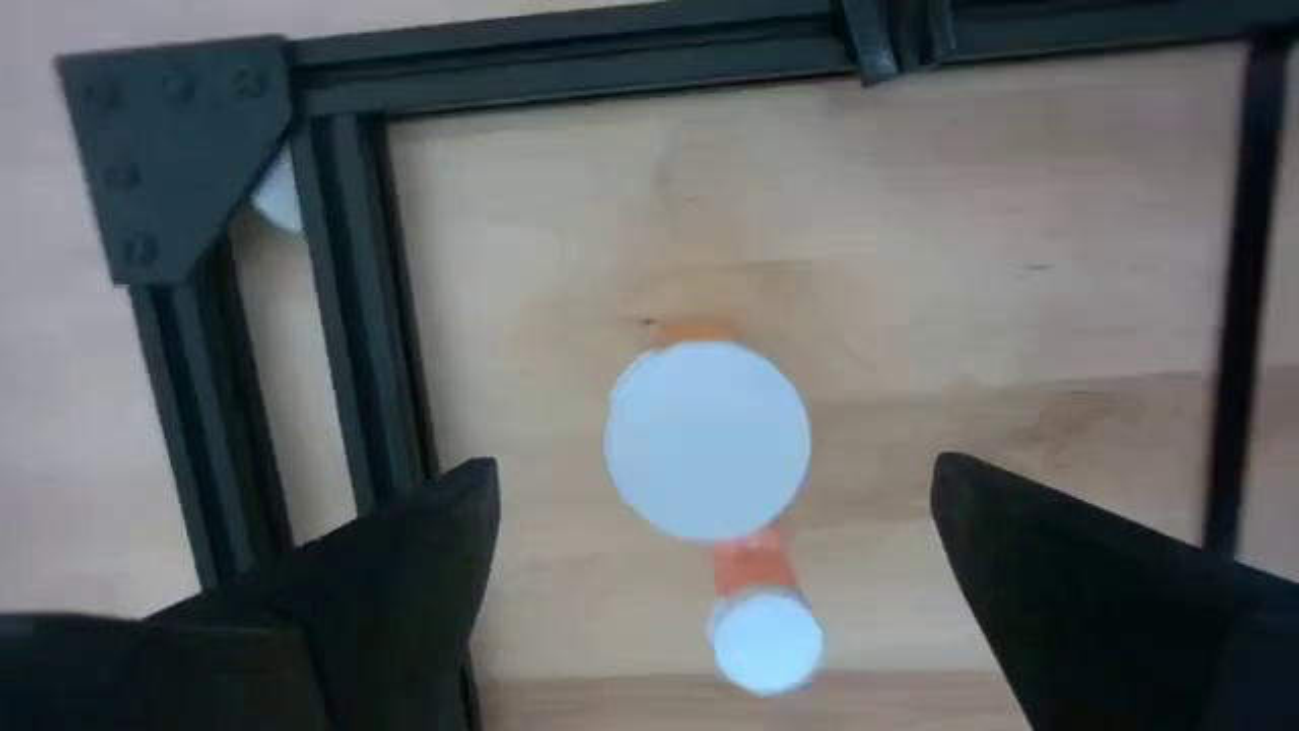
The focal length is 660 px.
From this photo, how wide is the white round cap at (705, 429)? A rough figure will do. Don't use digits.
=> forty-three millimetres
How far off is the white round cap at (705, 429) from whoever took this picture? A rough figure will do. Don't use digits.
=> one hundred forty millimetres
